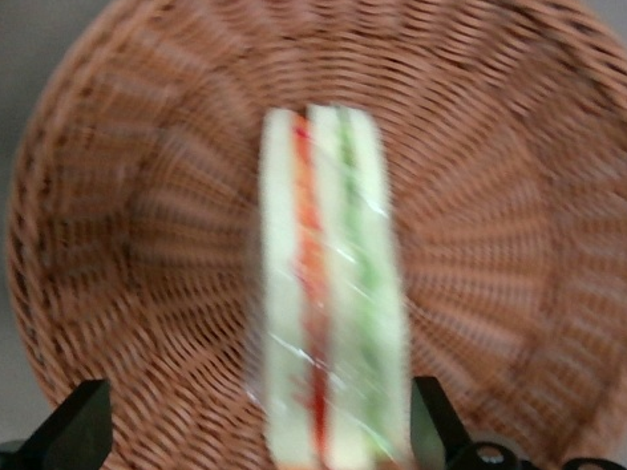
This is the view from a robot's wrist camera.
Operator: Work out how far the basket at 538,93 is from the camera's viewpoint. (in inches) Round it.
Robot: roughly 9 in
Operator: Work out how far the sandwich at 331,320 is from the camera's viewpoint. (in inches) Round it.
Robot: roughly 7 in
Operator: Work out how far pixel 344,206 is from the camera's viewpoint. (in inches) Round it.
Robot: roughly 8 in
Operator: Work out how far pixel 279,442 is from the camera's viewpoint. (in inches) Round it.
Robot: roughly 6 in
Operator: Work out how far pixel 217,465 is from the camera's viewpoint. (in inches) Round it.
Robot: roughly 11 in
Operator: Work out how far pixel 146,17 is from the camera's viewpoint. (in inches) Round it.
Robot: roughly 8 in
